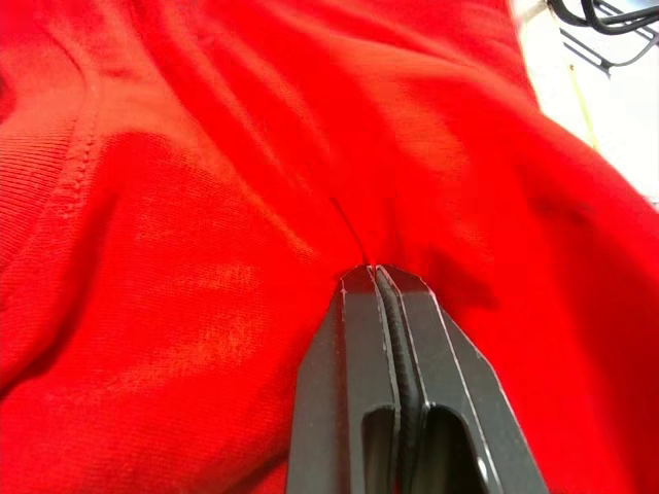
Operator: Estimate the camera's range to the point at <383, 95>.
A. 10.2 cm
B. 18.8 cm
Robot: A
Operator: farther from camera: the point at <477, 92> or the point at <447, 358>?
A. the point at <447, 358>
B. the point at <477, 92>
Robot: B
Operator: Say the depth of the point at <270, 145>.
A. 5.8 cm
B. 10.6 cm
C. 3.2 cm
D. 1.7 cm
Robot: B
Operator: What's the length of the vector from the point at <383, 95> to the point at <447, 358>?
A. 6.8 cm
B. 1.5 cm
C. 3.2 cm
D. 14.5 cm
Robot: A
